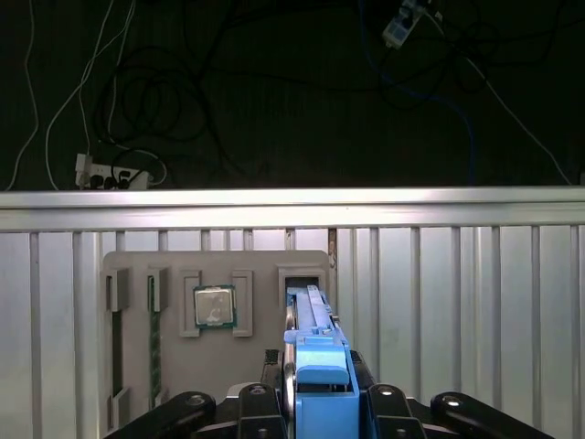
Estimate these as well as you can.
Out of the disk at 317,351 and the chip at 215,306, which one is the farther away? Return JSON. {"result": "chip"}
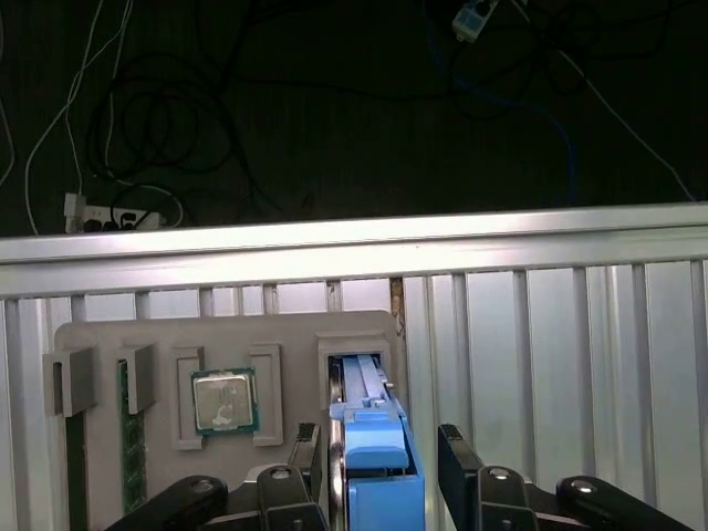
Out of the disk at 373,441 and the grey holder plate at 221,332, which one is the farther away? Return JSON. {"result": "grey holder plate"}
